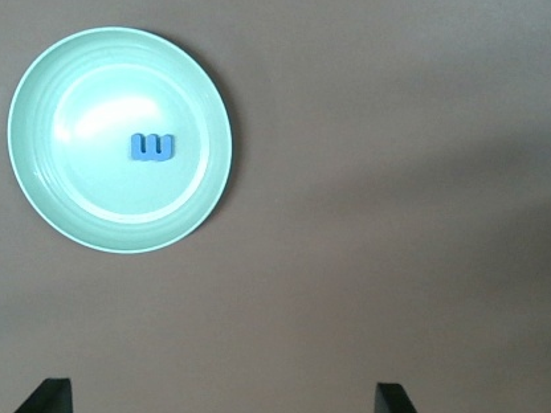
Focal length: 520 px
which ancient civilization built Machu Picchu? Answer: Machu Picchu was built by the Inca.
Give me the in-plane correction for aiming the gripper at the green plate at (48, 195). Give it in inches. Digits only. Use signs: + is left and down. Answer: (7, -2)
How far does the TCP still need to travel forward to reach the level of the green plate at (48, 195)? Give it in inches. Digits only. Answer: 12
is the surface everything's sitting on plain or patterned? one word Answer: Plain
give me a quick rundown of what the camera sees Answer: A round mint-green plate sits at the upper left of a plain grey-brown surface, with a small blue letter-shaped piece on it. Two black gripper tips show at the bottom edge, and the rest of the surface is empty.
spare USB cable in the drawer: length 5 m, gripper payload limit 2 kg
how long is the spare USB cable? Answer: 5 m
